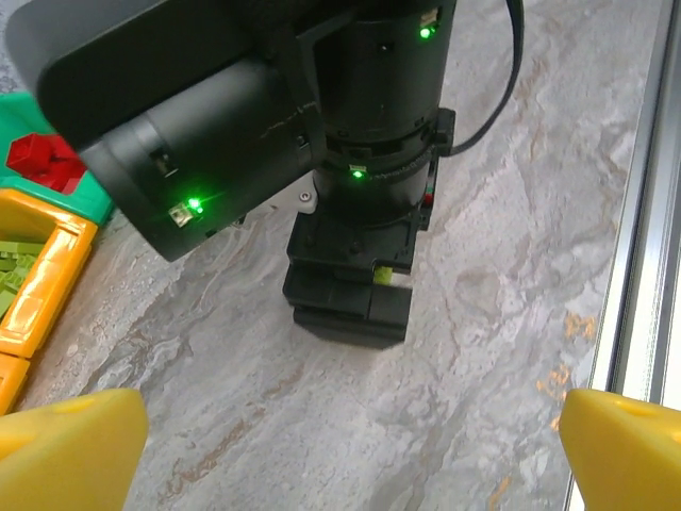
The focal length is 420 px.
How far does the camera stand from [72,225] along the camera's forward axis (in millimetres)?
350

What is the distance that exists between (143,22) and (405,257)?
0.14 m

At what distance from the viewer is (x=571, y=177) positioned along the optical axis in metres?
0.30

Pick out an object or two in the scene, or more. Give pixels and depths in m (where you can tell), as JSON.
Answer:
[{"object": "green bin", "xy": [43, 160], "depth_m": 0.416}, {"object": "lego", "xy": [384, 276]}]

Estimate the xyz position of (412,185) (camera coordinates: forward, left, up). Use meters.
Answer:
(0.187, -0.030, 0.032)

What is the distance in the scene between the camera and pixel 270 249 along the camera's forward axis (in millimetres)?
336

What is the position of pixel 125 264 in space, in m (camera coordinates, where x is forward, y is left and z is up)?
(0.371, 0.197, -0.007)

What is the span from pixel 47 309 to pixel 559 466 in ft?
1.22

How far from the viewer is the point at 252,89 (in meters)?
0.11

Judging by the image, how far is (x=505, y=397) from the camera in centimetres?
24.1

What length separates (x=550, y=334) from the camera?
0.25 meters

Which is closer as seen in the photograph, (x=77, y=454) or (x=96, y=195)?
(x=77, y=454)

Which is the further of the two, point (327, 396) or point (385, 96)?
point (327, 396)

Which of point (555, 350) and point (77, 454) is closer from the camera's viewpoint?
point (77, 454)

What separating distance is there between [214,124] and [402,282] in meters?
0.21

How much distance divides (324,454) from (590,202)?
9.48 inches

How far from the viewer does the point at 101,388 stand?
317 mm

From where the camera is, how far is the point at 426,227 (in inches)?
8.43
